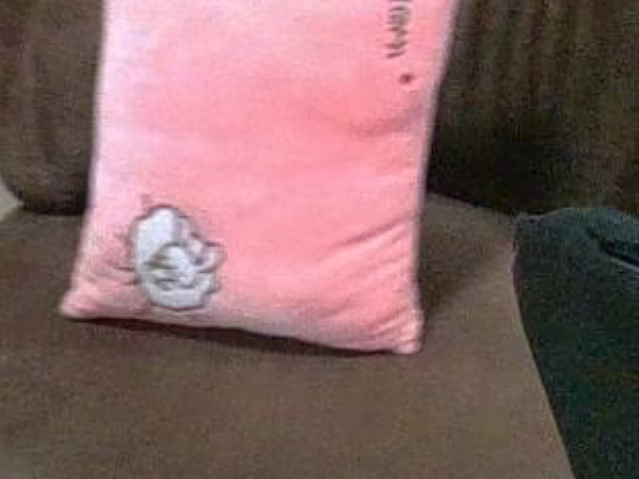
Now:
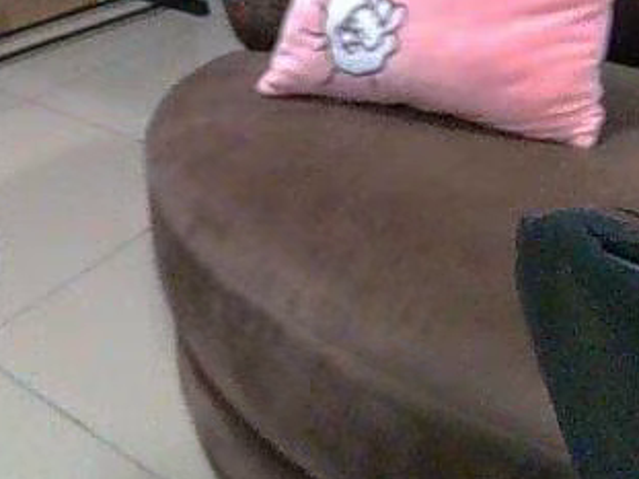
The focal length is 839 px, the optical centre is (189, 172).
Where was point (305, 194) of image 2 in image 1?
[149, 477]
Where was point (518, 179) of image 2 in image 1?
[360, 419]
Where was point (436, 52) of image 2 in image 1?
[259, 289]
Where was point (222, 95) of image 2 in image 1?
[23, 314]
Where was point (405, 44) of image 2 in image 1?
[226, 282]
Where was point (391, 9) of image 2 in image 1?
[205, 248]
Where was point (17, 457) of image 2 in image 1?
out of view
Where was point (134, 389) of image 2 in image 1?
out of view
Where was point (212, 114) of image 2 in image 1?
[18, 349]
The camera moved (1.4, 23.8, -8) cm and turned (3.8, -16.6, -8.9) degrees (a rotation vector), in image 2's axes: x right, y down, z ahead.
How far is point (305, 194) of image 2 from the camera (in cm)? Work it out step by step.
Same point in image 1: (149, 477)
Lens distortion: small
Corrected for the turn = (149, 477) rotated by (-3.8, 16.6, 8.9) degrees = (343, 558)
Parallax in y = 558 - 194 = 364 px
Pixels from centre = 558 - 172 = 386 px
Depth = (focal length * move down - pixels from centre * move ahead) / parallax = (839 * 23.8 - 386 * (-8)) / 364 = (19968.2 - (-3088)) / 364 = 23056.2 / 364 = 63.3 cm
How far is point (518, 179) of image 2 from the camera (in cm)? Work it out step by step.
Same point in image 1: (360, 419)
Lens distortion: small
Corrected for the turn = (360, 419) rotated by (-3.8, 16.6, 8.9) degrees = (592, 558)
Parallax in y = 558 - 179 = 379 px
Pixels from centre = 558 - 172 = 386 px
Depth = (focal length * move down - pixels from centre * move ahead) / parallax = (839 * 23.8 - 386 * (-8)) / 379 = (19968.2 - (-3088)) / 379 = 23056.2 / 379 = 60.8 cm
